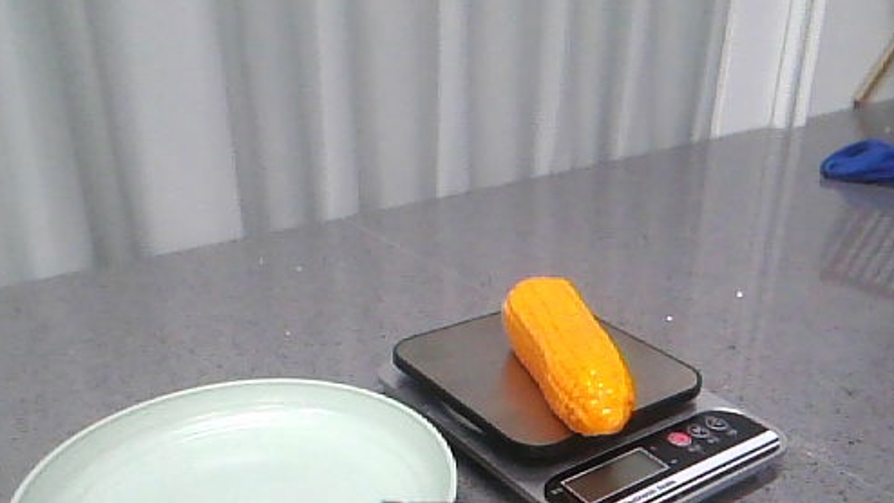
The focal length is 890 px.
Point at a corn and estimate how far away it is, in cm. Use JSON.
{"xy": [560, 339], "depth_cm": 46.0}
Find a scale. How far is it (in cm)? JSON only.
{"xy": [688, 446], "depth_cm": 45.8}
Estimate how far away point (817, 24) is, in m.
1.15
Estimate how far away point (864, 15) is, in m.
1.26
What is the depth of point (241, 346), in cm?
60.5
